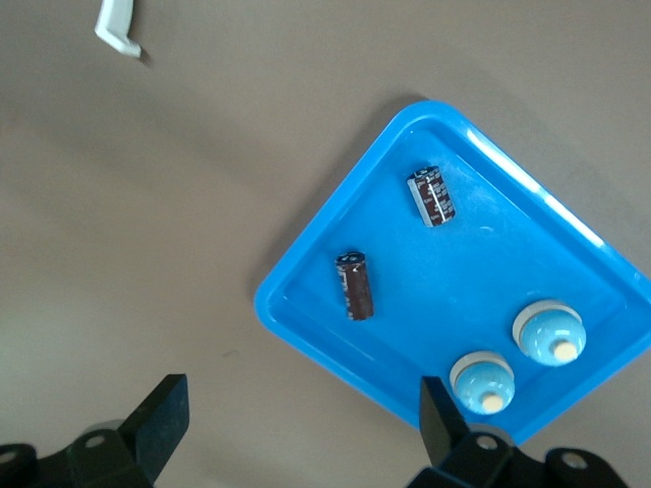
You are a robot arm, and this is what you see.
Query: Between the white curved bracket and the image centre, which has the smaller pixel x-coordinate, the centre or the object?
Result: the object
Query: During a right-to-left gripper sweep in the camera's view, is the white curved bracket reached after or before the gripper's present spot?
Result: after
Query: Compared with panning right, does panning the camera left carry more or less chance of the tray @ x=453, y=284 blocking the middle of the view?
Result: less
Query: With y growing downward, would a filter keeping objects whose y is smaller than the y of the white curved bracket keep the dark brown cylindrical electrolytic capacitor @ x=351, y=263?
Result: no
